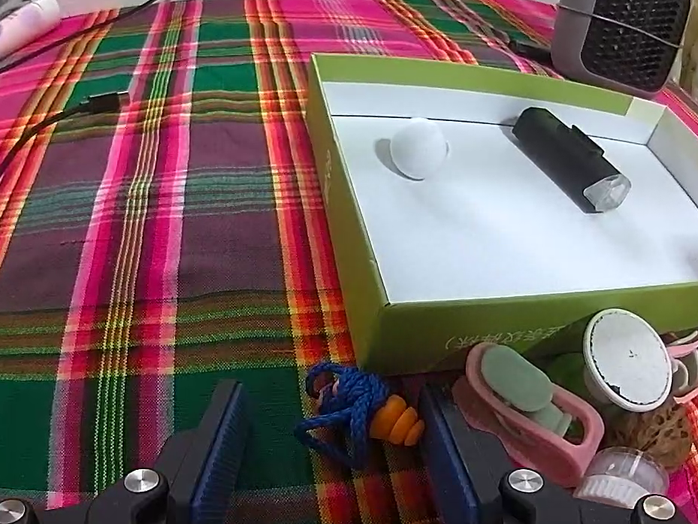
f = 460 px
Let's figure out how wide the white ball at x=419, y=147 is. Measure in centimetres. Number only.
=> 2.6
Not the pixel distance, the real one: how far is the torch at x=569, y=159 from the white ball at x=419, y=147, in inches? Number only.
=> 3.2
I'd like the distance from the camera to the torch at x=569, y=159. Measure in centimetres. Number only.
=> 20.1
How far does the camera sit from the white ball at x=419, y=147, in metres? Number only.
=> 0.184
